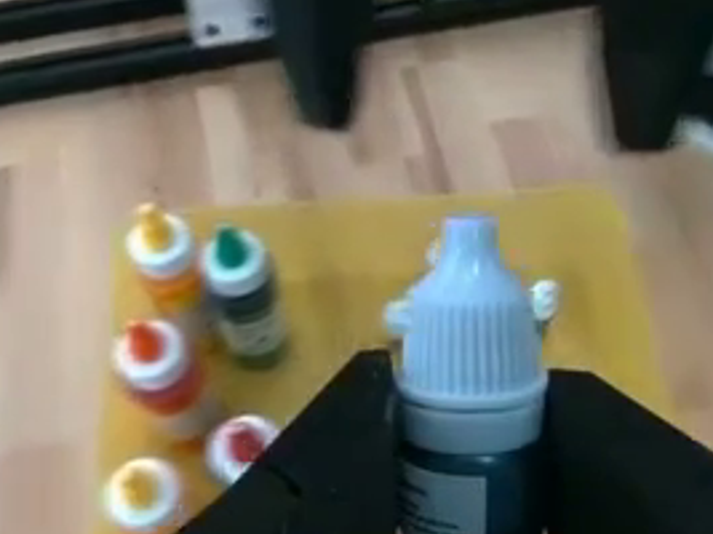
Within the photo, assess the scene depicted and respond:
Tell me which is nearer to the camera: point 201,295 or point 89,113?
point 201,295

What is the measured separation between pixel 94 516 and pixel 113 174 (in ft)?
0.668

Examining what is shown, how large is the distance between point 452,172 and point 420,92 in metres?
0.065

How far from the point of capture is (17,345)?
0.478 meters

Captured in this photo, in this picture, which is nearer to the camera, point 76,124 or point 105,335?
point 105,335

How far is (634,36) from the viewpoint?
103mm

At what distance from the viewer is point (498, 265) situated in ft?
0.316

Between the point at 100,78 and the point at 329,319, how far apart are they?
225 mm

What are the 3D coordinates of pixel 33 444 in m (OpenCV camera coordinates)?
(-0.164, 0.090, 0.451)

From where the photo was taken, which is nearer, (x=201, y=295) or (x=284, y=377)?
(x=201, y=295)

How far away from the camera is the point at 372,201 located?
0.514 meters

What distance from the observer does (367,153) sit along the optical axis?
21.02 inches

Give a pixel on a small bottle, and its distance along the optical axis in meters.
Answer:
(463, 436), 0.091 meters

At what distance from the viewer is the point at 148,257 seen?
392mm

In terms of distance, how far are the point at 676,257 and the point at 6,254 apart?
0.387 meters

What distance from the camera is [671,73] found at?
10.2 cm

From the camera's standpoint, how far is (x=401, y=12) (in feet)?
1.863

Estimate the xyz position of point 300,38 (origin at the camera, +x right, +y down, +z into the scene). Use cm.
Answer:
(-0.6, -2.4, 9.0)
